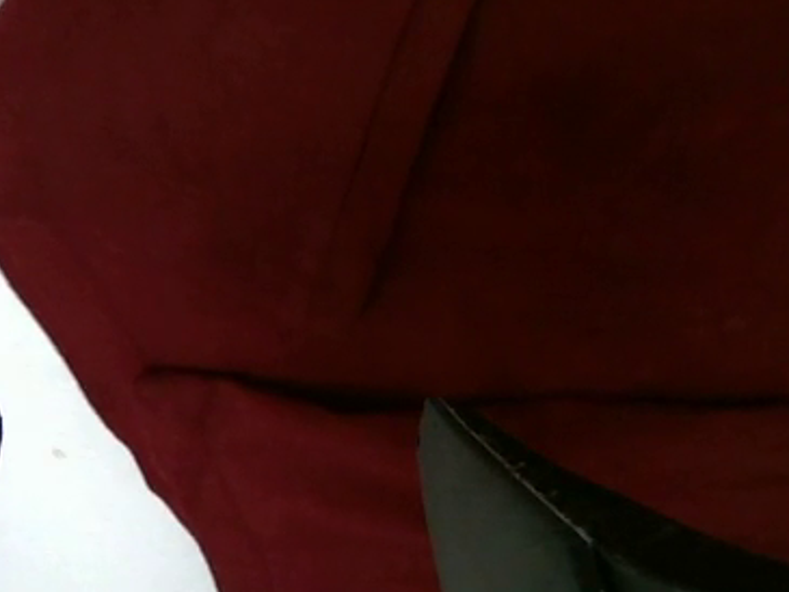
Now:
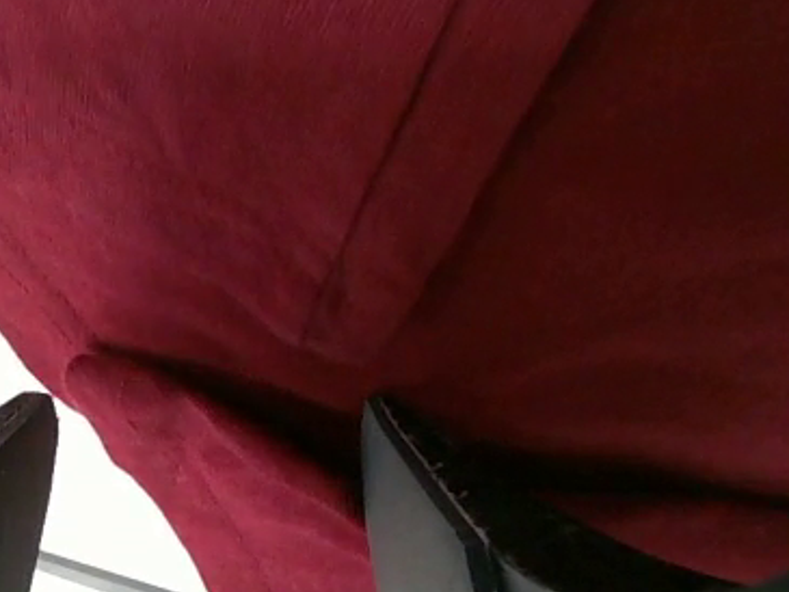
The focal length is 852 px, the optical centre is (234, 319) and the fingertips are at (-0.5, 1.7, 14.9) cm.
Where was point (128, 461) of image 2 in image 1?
[162, 479]
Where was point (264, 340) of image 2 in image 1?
[285, 340]
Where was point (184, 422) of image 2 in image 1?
[215, 417]
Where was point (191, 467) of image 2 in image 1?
[216, 465]
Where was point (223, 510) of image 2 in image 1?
[239, 504]
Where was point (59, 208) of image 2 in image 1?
[145, 259]
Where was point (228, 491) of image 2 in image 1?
[247, 480]
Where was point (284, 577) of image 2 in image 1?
[296, 566]
